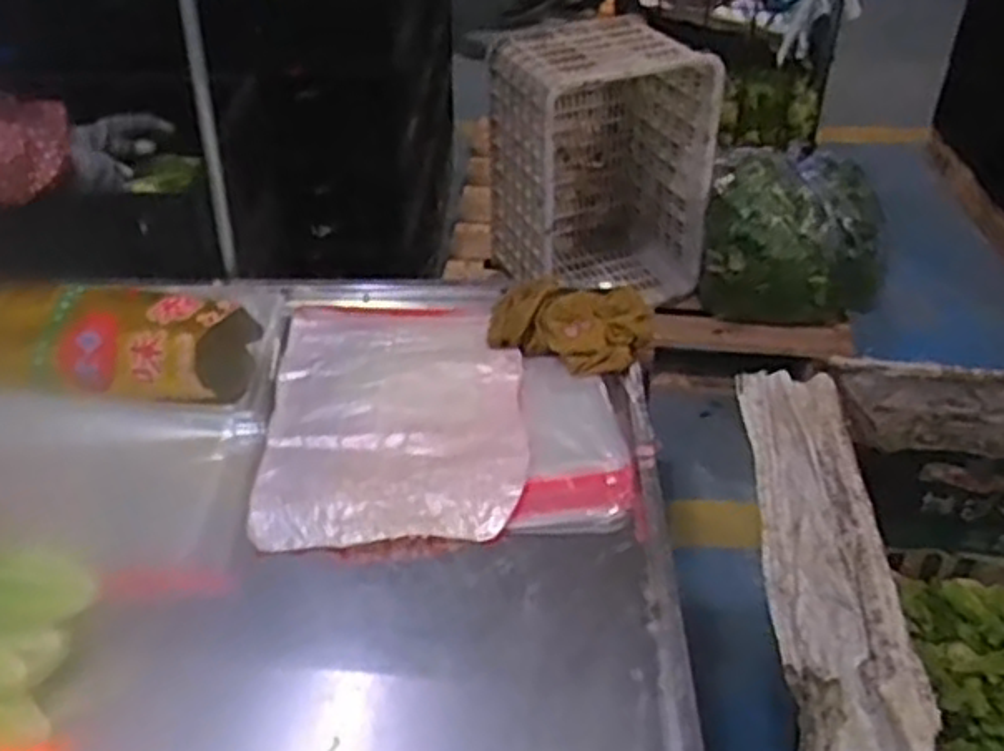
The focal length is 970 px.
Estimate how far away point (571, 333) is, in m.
1.129
